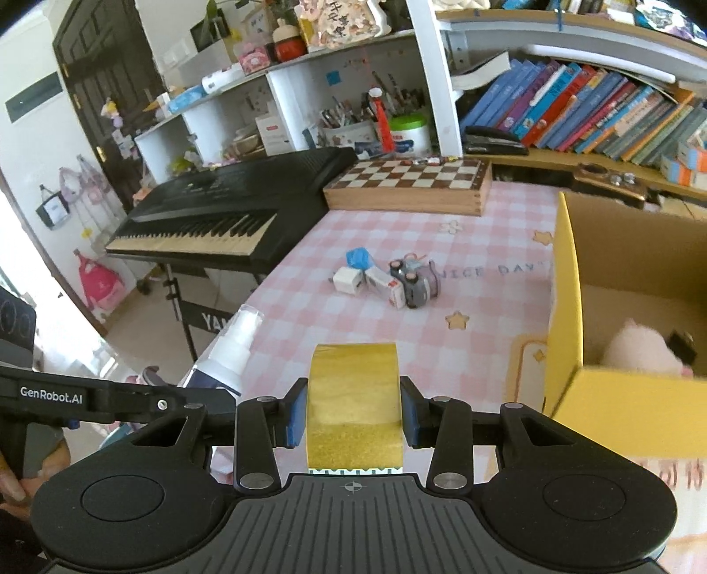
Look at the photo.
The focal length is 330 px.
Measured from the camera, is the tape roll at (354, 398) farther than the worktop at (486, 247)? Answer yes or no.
No.
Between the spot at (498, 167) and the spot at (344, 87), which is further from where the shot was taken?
The spot at (344, 87).
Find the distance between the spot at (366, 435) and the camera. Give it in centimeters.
11.3 centimetres.
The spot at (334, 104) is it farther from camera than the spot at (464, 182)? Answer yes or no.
Yes.
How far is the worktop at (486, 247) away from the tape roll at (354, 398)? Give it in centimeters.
36.3 centimetres.
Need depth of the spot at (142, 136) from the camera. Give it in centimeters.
97.3 centimetres.
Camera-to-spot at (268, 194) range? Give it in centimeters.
66.1 centimetres.
